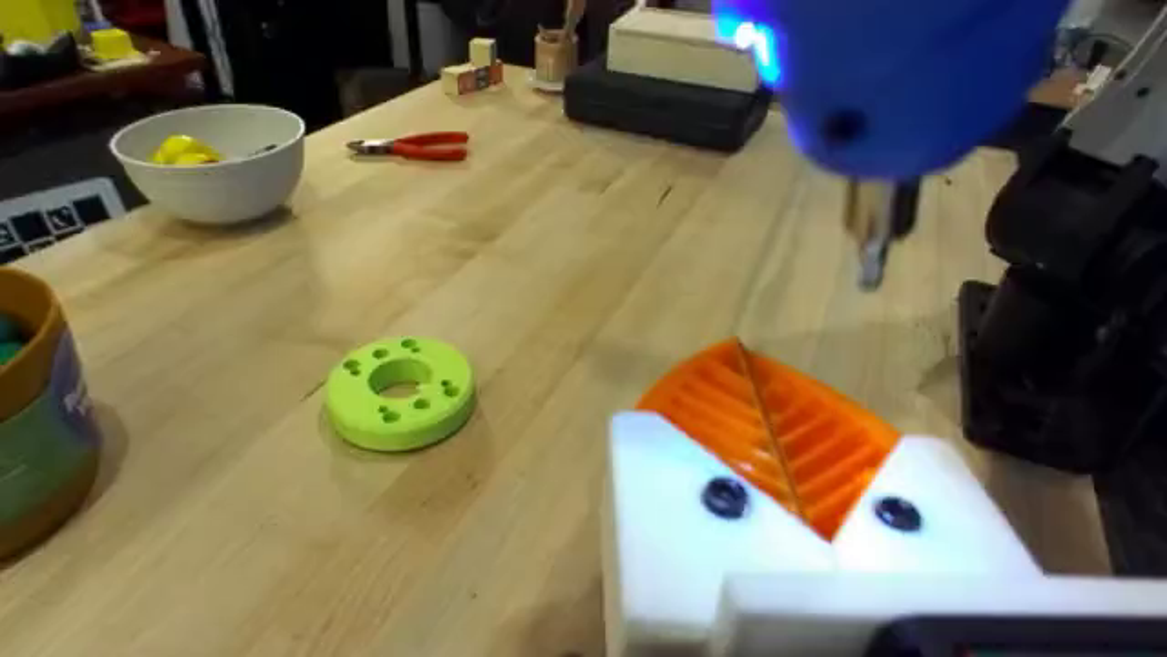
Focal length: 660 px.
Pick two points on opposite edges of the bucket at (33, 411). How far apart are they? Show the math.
True span ≈ 12.2 cm
Edge pixels: (51, 287), (51, 533)
Span in pixels = 533 - 287 = 246 px
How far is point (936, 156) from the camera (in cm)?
9.2
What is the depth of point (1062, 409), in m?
0.42
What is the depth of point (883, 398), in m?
0.44
